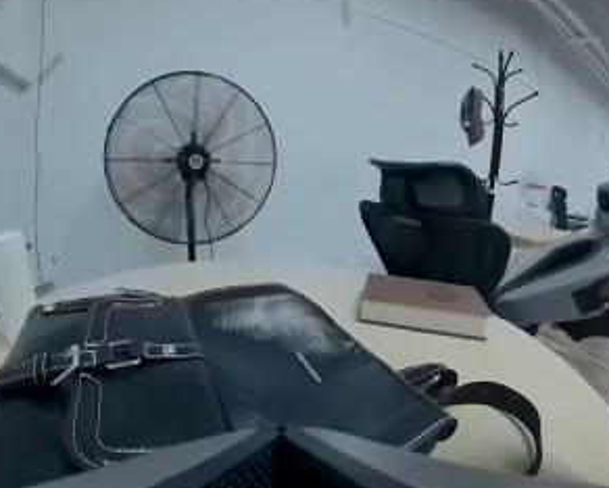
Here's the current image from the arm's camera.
Prompt: i need the depth for the spot at (420, 217)
Measure in centimeters.
Response: 84 cm

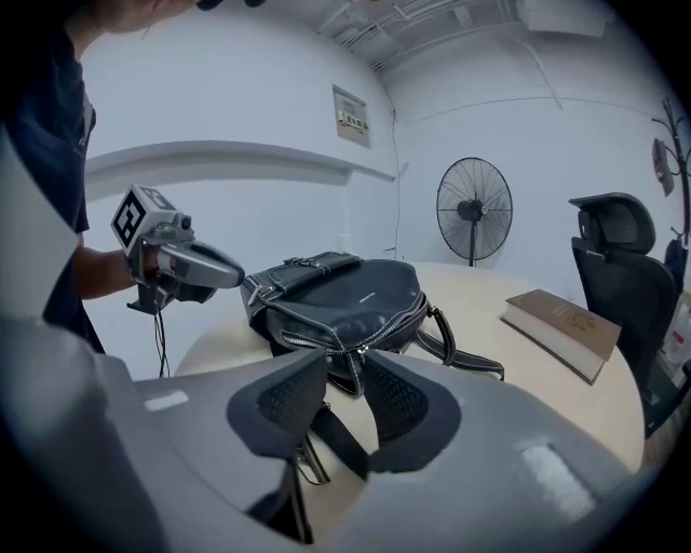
Prompt: i need the depth for the spot at (415, 235)
Measure in centimeters.
Response: 156 cm

